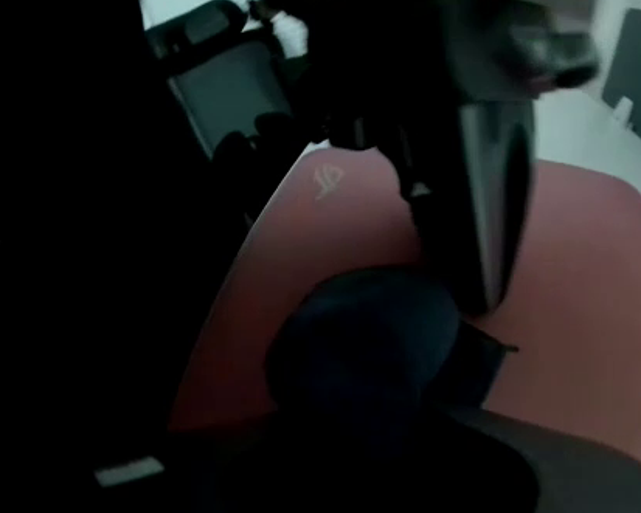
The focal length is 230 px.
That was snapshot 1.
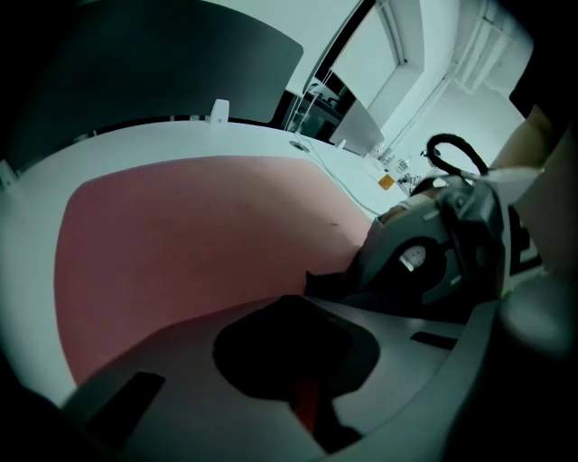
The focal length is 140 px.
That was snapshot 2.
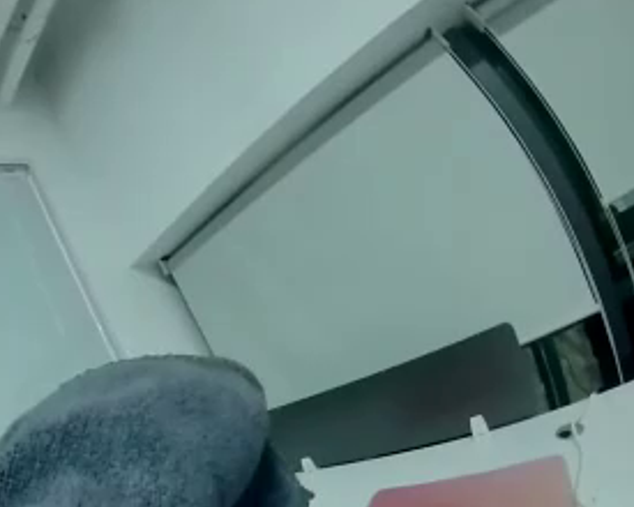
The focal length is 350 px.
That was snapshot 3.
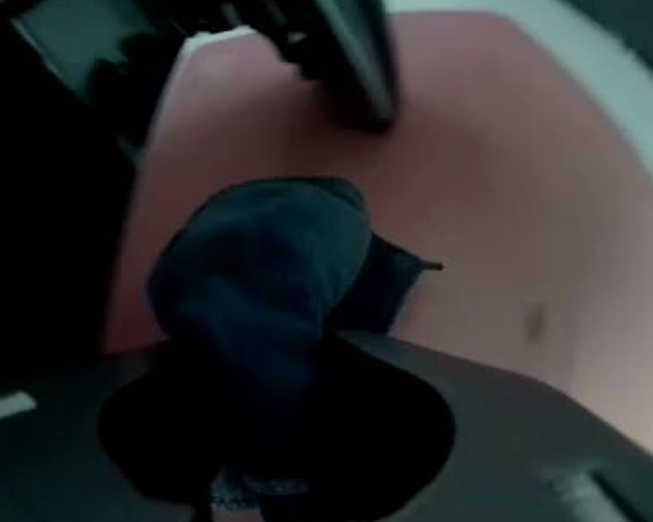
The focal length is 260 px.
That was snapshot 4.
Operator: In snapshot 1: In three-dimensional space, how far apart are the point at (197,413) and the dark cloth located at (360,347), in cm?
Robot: I'd say 12.5 cm.
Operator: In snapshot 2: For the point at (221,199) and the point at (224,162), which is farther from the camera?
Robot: The point at (224,162), it's more distant.
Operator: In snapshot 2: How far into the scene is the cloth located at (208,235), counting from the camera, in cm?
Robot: It's 10.3 cm away.
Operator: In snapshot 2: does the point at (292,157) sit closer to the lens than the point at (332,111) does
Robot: yes
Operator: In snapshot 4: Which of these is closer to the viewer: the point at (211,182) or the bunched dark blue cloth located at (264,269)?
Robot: I'd say the bunched dark blue cloth located at (264,269).
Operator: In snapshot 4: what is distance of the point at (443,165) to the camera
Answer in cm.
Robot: I'd estimate 15.0 cm.
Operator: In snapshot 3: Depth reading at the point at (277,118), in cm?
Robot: Close to 107.4 cm.
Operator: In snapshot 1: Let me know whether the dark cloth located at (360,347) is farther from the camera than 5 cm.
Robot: yes
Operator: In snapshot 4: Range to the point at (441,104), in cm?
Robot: Looks like 16.7 cm.
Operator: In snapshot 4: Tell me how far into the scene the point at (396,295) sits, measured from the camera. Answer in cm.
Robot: It's roughly 12.9 cm from the lens.
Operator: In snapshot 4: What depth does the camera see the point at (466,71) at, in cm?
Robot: Approximately 17.8 cm.
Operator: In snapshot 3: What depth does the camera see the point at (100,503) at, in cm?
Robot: Depth: 5.9 cm.
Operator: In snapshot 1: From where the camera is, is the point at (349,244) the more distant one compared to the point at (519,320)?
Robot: yes
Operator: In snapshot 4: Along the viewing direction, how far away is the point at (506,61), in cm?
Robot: I'd say 18.1 cm.
